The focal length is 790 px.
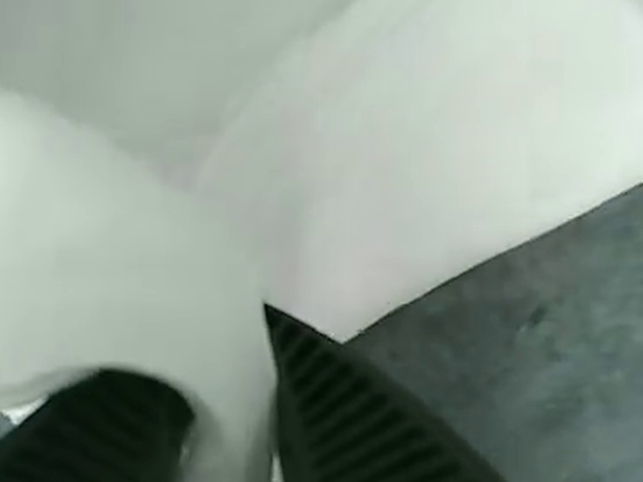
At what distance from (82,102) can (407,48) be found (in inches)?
2.91

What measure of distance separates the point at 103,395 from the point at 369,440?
35 mm

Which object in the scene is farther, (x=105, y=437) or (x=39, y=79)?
(x=39, y=79)

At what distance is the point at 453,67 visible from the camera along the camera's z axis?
181 millimetres

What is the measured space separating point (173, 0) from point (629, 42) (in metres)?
0.102

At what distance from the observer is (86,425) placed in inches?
3.83

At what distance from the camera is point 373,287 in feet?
0.666

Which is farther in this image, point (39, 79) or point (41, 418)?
point (39, 79)

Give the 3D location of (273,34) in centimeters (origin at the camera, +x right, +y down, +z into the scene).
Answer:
(-1.0, -4.5, 16.9)

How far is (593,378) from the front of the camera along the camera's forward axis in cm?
22.1

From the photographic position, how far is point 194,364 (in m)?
0.116

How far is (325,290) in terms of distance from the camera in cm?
19.9

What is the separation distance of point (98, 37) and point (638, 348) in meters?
0.159

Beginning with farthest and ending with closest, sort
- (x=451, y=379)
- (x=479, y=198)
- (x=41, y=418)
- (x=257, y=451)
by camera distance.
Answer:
(x=451, y=379) > (x=479, y=198) > (x=257, y=451) > (x=41, y=418)

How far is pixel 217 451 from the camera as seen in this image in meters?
0.118

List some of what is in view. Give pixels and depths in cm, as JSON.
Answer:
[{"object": "white shirt", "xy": [418, 35], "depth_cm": 17.9}]

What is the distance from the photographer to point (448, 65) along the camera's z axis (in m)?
0.181

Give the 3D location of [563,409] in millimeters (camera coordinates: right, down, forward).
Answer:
(66, 46, 224)
